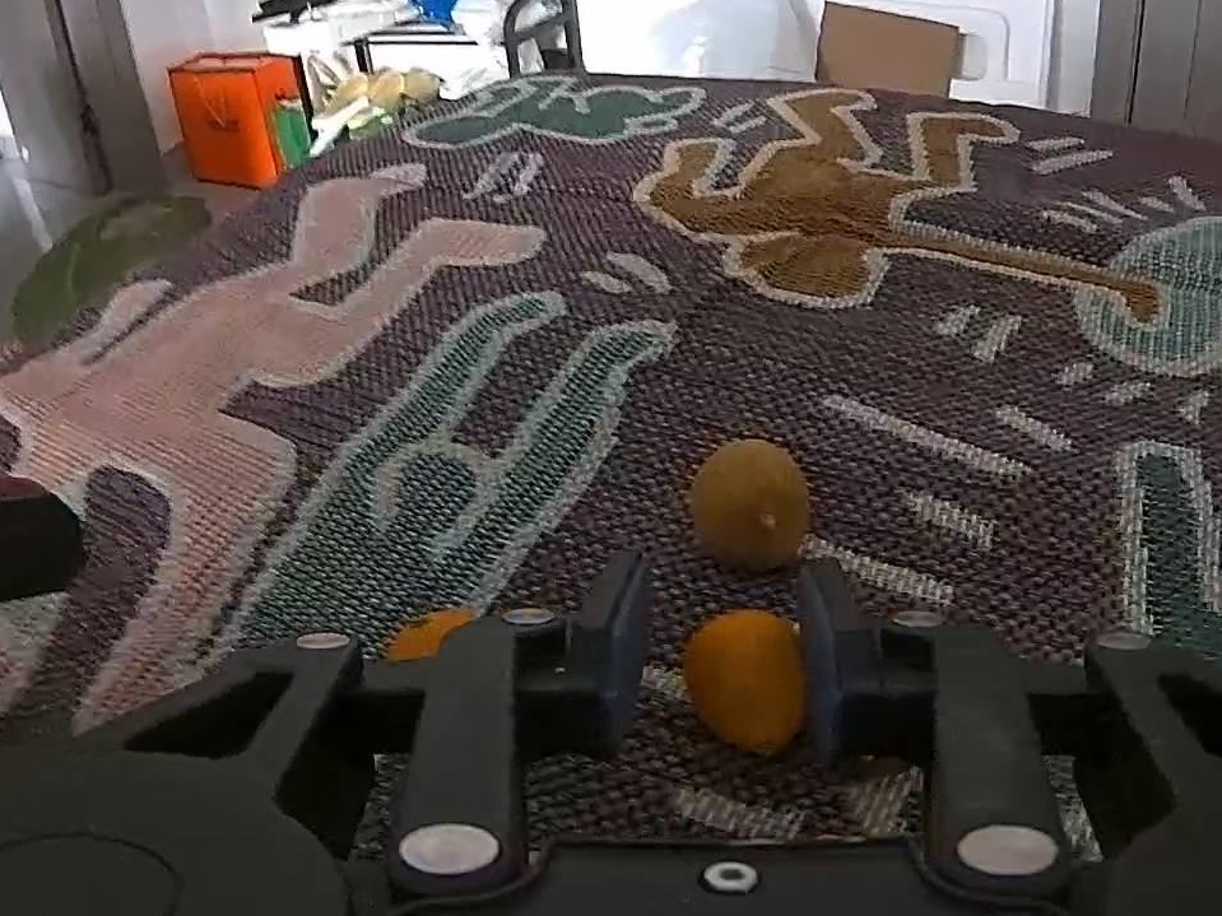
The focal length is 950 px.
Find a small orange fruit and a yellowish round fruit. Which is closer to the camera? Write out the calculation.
Small orange fruit: at (746, 678), depth ≈ 15.8 cm
Yellowish round fruit: at (749, 522), depth ≈ 19.1 cm
Depths: 15.8 < 19.1
Answer: small orange fruit
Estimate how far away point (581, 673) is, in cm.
9.4
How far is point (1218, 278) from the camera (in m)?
0.280
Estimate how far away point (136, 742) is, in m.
0.065
